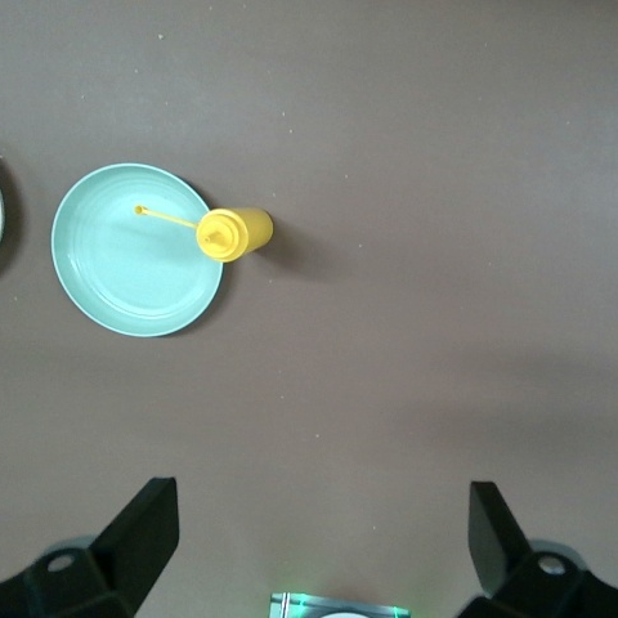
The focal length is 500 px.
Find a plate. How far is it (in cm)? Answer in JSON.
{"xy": [133, 271], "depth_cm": 59.0}
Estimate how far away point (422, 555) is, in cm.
66.5
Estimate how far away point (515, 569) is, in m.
0.11
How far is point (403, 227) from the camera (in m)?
0.58
